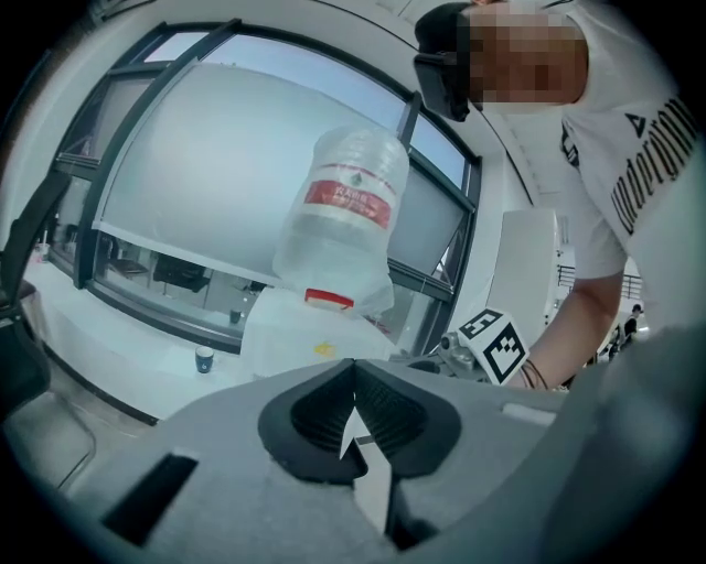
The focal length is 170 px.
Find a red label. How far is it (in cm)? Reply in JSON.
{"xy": [329, 193], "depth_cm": 31.8}
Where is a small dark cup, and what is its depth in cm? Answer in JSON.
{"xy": [204, 353], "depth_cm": 50.2}
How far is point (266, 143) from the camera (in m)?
0.686
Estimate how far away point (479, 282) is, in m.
1.142
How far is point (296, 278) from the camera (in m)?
0.356
